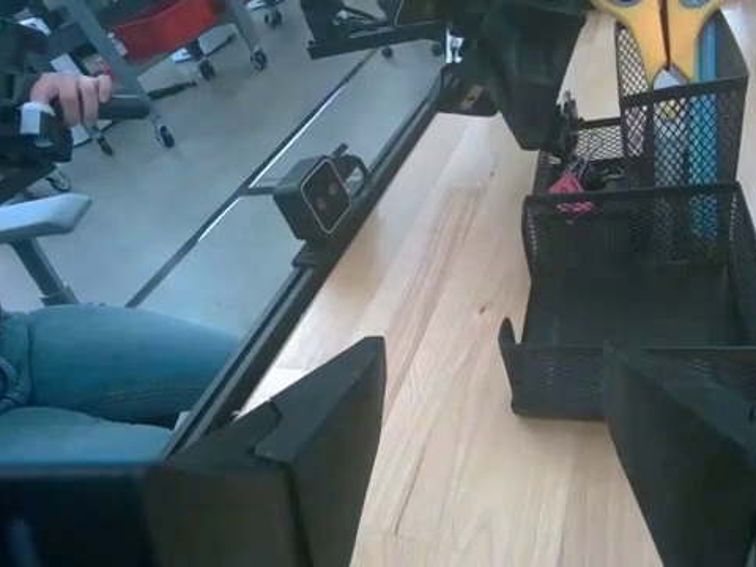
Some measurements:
Are both of these false from the camera's view: 'the yellow-handled scissors is right of the gripper' and 'the gripper is left of the yellow-handled scissors'?
A: no B: yes
Answer: A
To line up the gripper with the yellow-handled scissors, which way, left or right, should the yellow-handled scissors be moved in the camera's view?
A: left B: right
Answer: A
